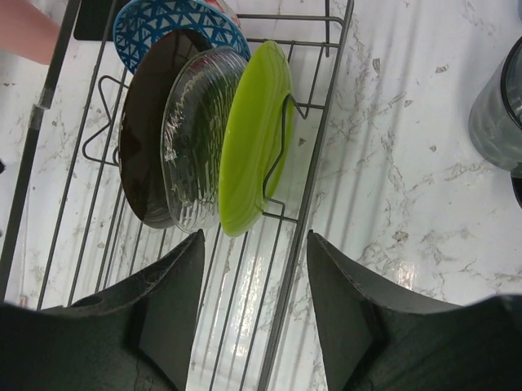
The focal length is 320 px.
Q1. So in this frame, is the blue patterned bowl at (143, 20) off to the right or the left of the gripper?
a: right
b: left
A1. b

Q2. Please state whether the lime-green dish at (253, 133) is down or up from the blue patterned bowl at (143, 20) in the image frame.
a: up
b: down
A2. b

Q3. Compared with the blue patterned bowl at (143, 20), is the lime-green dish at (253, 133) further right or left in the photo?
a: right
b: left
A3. a

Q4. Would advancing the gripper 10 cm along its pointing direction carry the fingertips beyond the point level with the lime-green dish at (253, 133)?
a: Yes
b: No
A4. a

